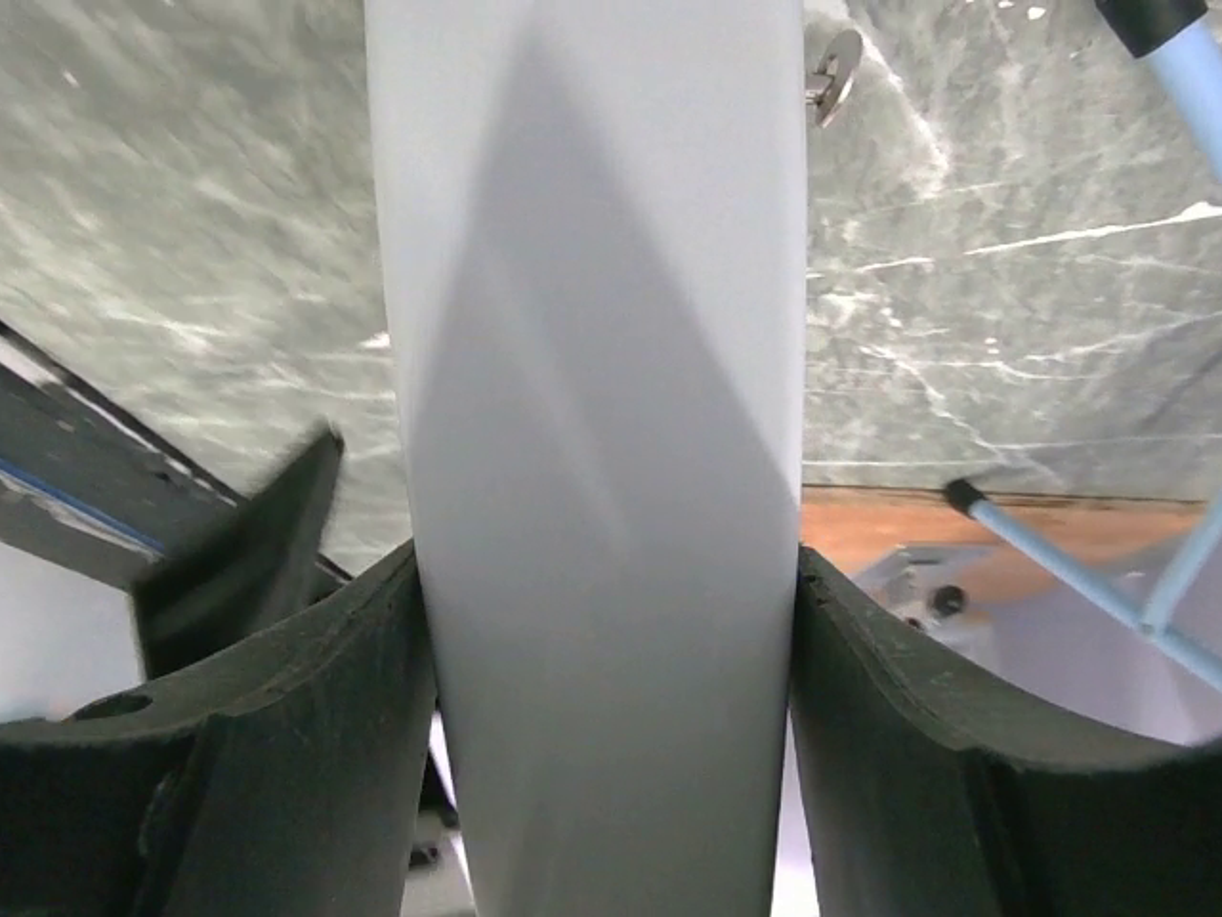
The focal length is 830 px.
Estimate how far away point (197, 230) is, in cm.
24.3
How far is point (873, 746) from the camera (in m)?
0.091
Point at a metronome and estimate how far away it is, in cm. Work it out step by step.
Pixel: (602, 383)
Edge pixels: (403, 457), (800, 457)
Apparent span = 800 - 403 = 397 px
Real span: about 5.2 cm
Distance = focal length * real span / apparent span = 830 * 5.2 / 397 = 10.9 cm
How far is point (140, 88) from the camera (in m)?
0.199
